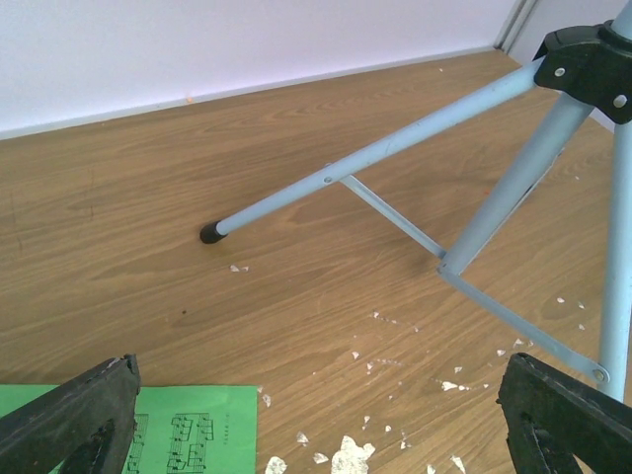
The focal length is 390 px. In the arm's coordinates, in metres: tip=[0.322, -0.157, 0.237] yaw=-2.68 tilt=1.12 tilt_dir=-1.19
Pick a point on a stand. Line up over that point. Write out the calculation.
Stand: at (583, 61)
Where the gripper would land: below the picture
Offset right in the picture ≈ 0.128 m
Offset up in the picture ≈ 0.151 m
Picture right, in the arm's axes = (cos(yaw), sin(yaw)) = (cos(-2.68), sin(-2.68)) = (-0.895, -0.445)
Picture up, in the arm's axes = (-sin(yaw), cos(yaw)) = (0.445, -0.895)
Move = offset right × picture right + offset up × picture up = 0.128 × (-0.895, -0.445) + 0.151 × (0.445, -0.895) = (-0.047, -0.192) m
New position = tip + move = (0.322, -0.157) + (-0.047, -0.192) = (0.275, -0.349) m
Length of the move = √((-0.047)² + (-0.192)²) = 0.198 m
Lined up before moving (within 0.02 m)? 0.198 ≥ 0.02, so no
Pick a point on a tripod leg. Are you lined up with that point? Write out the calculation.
Tripod leg: at (516, 83)
Where the gripper would land: below the picture
Offset right in the picture ≈ 0.107 m
Offset up in the picture ≈ 0.157 m
Picture right, in the arm's axes = (cos(yaw), sin(yaw)) = (cos(-2.68), sin(-2.68)) = (-0.895, -0.445)
Picture up, in the arm's axes = (-sin(yaw), cos(yaw)) = (0.445, -0.895)
Move = offset right × picture right + offset up × picture up = 0.107 × (-0.895, -0.445) + 0.157 × (0.445, -0.895) = (-0.026, -0.188) m
New position = tip + move = (0.322, -0.157) + (-0.026, -0.188) = (0.296, -0.345) m
Length of the move = √((-0.026)² + (-0.188)²) = 0.190 m
Lined up (within 0.02 m)? 0.190 ≥ 0.02, so no
